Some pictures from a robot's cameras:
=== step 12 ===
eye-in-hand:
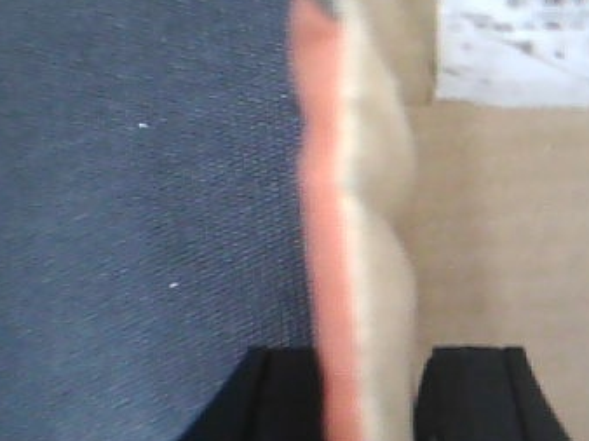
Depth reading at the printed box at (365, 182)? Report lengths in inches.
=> 3 in
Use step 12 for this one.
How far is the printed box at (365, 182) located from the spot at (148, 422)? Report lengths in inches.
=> 7 in
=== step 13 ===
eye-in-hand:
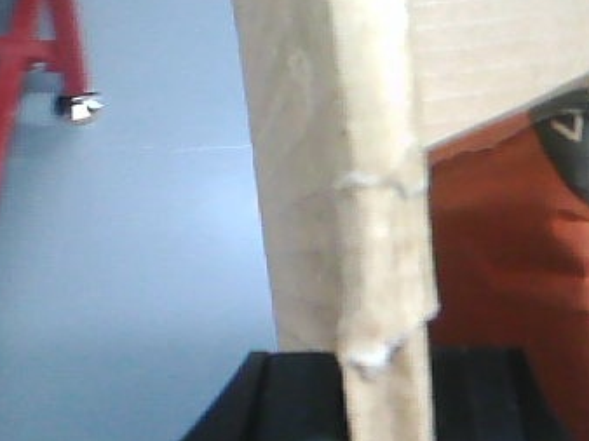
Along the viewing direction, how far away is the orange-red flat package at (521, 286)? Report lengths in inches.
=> 6 in
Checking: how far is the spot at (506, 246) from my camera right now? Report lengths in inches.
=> 7 in
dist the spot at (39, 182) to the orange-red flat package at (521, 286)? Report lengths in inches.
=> 42 in
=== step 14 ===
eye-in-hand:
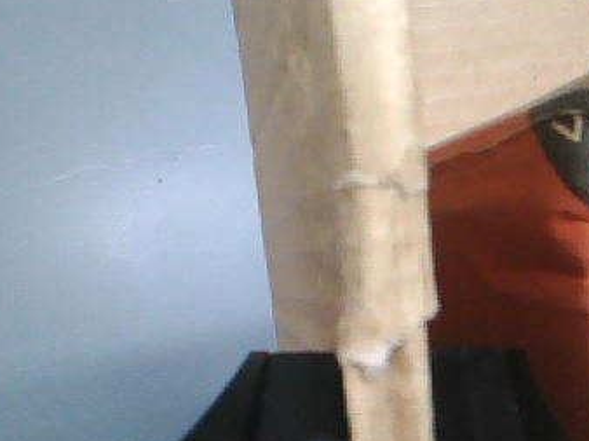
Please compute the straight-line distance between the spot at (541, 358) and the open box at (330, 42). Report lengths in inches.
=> 4 in
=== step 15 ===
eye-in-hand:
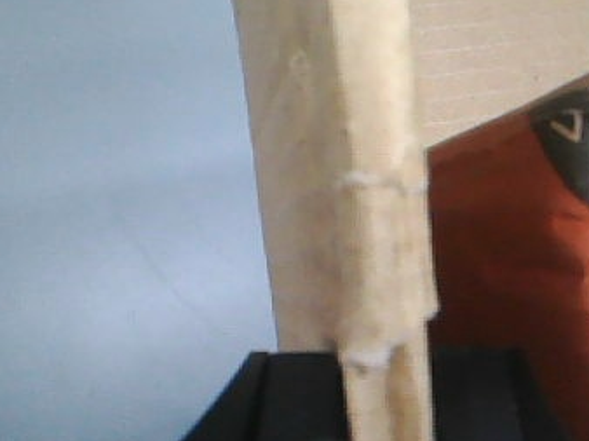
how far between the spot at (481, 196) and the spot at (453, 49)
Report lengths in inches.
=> 5 in
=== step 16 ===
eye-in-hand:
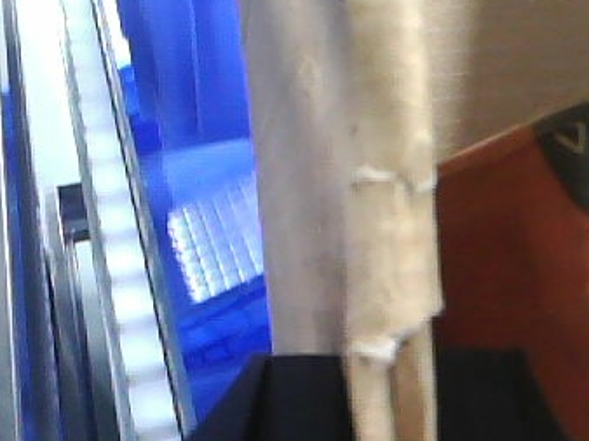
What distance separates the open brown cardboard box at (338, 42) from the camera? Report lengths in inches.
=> 4 in
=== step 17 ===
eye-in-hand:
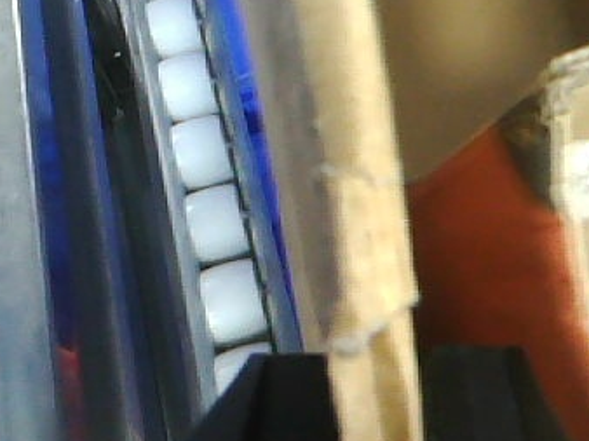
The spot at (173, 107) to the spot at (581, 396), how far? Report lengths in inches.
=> 12 in
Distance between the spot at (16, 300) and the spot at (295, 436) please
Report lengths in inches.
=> 11 in
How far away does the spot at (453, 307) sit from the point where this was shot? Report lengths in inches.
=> 6 in
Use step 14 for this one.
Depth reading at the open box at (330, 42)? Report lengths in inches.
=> 4 in
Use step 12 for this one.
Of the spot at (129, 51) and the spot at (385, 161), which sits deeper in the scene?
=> The spot at (129, 51)
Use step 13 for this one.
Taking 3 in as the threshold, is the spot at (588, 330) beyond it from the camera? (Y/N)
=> Y
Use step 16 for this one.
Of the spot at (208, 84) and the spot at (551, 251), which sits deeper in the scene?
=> The spot at (208, 84)
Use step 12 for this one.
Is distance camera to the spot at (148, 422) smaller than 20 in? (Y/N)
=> Y
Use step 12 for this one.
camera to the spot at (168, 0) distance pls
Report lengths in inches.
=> 10 in
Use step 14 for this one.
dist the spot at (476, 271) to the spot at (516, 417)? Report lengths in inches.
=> 4 in
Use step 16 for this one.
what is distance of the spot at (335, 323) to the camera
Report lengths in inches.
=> 5 in
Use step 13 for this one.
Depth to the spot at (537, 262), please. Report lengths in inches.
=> 6 in
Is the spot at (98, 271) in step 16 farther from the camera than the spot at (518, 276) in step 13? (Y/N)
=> Y
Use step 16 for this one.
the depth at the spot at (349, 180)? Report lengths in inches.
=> 4 in
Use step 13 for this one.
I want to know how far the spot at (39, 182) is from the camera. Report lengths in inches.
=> 46 in
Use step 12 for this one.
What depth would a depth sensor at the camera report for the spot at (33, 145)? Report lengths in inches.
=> 10 in
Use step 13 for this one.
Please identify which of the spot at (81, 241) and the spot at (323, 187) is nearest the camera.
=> The spot at (323, 187)
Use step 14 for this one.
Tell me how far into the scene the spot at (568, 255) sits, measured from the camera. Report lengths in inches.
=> 6 in
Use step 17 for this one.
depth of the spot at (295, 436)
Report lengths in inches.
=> 4 in
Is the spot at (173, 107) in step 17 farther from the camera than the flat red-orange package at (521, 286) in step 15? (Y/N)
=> Y
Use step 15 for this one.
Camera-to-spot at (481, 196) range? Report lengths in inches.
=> 7 in
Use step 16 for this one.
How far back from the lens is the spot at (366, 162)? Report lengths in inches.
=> 4 in
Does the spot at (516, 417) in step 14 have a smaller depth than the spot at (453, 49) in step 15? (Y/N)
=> Y
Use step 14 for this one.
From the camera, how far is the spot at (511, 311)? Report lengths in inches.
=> 7 in
